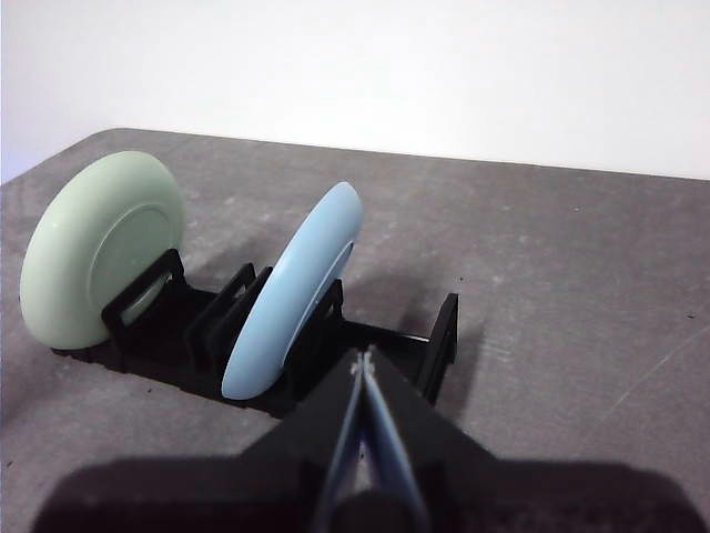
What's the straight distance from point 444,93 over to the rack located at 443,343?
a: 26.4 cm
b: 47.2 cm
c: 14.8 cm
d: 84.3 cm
b
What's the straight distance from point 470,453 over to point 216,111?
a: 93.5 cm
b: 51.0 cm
a
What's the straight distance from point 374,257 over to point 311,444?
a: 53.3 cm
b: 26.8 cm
a
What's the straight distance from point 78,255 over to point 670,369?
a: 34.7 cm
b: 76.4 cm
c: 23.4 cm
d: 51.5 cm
d
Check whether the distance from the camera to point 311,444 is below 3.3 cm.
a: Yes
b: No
b
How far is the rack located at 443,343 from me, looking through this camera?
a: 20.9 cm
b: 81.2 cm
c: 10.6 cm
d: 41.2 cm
d
